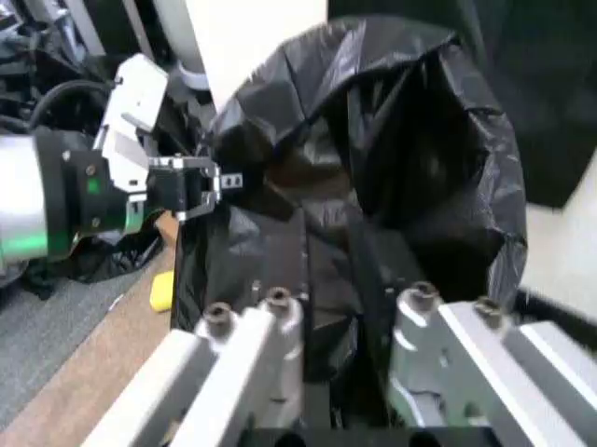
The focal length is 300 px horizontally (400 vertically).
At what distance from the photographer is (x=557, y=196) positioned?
1.237ft

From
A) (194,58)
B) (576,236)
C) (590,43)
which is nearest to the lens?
(590,43)

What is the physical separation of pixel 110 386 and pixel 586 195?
0.830 m

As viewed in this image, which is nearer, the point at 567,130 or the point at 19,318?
the point at 567,130

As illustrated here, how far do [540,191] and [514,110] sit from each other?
0.312ft

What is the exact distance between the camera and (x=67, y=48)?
2.292 ft

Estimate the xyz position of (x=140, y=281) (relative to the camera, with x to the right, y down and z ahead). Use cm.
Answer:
(-37.6, 10.7, 73.8)

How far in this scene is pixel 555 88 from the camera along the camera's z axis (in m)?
0.323

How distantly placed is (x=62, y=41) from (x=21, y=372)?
1.826 feet

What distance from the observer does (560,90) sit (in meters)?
0.322

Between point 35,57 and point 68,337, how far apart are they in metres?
0.469

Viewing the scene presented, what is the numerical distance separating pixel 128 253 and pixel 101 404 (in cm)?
27.5

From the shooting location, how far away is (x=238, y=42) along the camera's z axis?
0.661 m

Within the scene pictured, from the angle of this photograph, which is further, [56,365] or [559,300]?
[56,365]

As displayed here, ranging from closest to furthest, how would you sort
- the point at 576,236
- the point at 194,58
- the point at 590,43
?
the point at 590,43 < the point at 576,236 < the point at 194,58

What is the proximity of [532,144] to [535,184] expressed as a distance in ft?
0.152

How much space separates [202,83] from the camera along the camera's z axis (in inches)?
44.27

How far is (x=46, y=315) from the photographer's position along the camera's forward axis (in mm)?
717

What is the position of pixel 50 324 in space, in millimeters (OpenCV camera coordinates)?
(-568, 178, 701)

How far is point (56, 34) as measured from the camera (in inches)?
26.82

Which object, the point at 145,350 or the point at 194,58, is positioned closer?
the point at 145,350

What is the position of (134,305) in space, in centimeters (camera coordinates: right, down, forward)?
(-37.0, 14.4, 70.0)

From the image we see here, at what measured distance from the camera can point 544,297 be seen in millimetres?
510
